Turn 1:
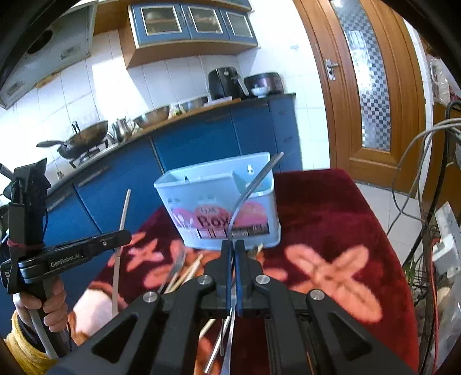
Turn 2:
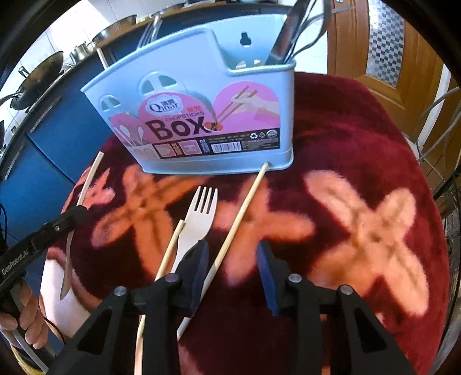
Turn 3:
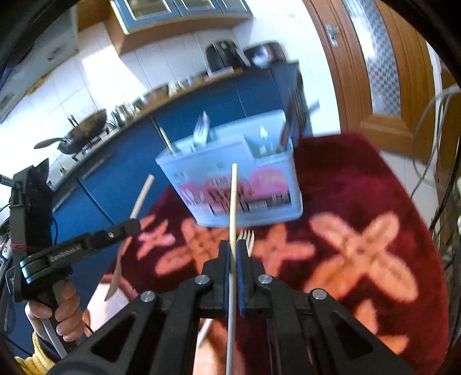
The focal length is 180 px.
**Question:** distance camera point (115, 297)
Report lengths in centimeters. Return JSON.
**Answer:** {"answer_cm": 23.7}

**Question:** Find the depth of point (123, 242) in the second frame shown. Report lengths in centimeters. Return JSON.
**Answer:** {"answer_cm": 15.6}

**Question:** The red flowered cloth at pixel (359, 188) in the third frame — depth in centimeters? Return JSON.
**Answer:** {"answer_cm": 24.0}

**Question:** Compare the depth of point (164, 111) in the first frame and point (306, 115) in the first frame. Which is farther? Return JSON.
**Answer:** {"answer": "point (306, 115) in the first frame"}

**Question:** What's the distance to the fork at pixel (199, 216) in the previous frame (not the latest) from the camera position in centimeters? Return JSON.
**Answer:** {"answer_cm": 15.1}

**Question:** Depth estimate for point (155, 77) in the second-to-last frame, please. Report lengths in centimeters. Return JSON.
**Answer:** {"answer_cm": 9.3}

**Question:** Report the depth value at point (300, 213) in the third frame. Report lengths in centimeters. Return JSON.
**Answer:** {"answer_cm": 25.5}

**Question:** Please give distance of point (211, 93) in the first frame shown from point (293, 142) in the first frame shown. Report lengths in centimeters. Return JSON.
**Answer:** {"answer_cm": 80.8}

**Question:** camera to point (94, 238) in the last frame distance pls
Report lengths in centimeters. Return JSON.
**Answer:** {"answer_cm": 12.3}

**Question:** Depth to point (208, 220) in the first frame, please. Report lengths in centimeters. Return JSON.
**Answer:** {"answer_cm": 27.9}

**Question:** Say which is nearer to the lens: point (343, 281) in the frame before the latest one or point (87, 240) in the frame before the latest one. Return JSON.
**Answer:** {"answer": "point (343, 281) in the frame before the latest one"}

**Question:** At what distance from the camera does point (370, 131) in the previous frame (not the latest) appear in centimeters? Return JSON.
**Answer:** {"answer_cm": 17.4}

